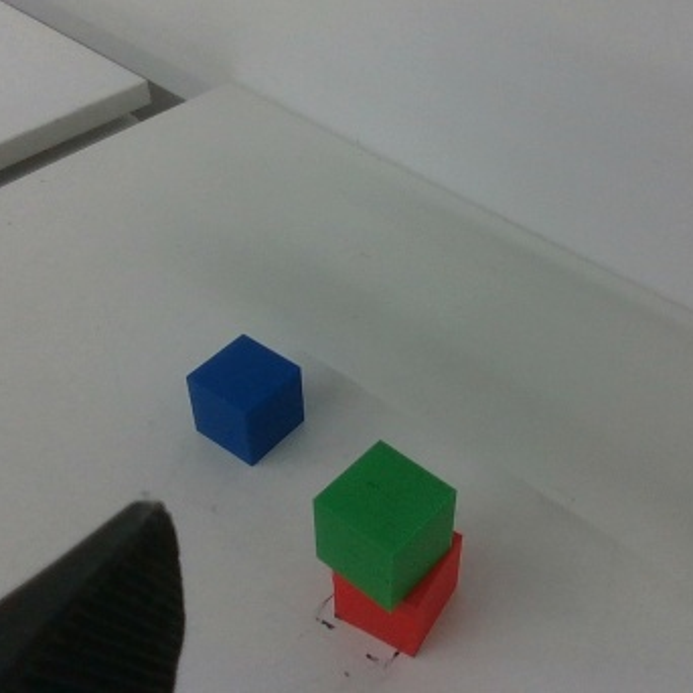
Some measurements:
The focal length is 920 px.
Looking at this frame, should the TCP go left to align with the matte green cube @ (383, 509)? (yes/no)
yes
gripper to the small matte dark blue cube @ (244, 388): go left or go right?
Left, no doubt.
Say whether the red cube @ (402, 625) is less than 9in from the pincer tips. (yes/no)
no
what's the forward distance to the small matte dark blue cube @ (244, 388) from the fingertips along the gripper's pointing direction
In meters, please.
0.400m more.
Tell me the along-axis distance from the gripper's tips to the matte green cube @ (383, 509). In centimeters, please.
Estimated 27.6cm.
